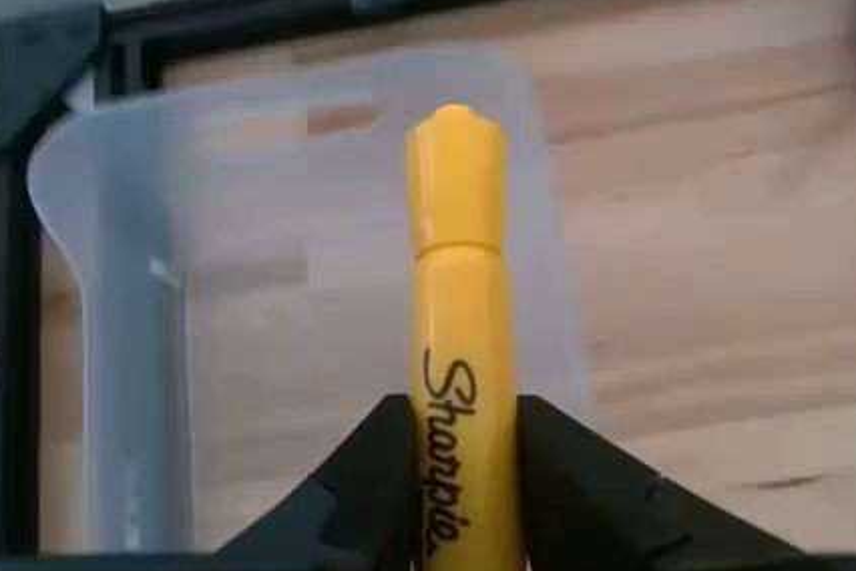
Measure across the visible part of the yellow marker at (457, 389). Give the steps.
Real span ~ 1.5 cm
Edge pixels: (412, 390), (515, 388)
Span in pixels = sqrt((515 - 412)**2 + (390 - 388)**2) = 103 px
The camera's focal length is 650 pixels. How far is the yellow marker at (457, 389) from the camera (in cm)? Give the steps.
Distance = focal length * real span / span in pixels = 650 * 1.5 / 103 = 9.5 cm
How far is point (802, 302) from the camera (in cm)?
22.6
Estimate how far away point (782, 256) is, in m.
0.230
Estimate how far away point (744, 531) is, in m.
0.062
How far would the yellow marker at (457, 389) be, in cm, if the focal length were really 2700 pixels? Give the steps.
Distance = focal length * real span / span in pixels = 2700 * 1.5 / 103 = 39.3 cm
